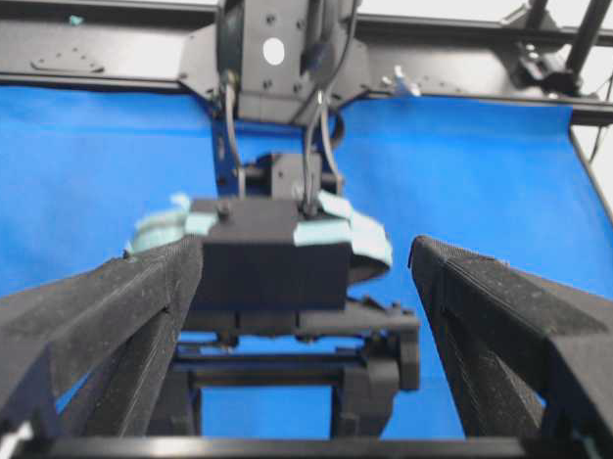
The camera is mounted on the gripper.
For this image, determine the depth of the spot at <477, 106>. 620 millimetres
Of the two, the spot at <503, 47> and the spot at <583, 426>, which one is farther back? the spot at <503, 47>
Which lies at a shorter distance from the camera: the spot at <446, 298> or the spot at <536, 363>? the spot at <536, 363>
Report the depth value at the spot at <28, 384>. 89 millimetres
I want to know how far the spot at <525, 390> is from the camera. 128 millimetres
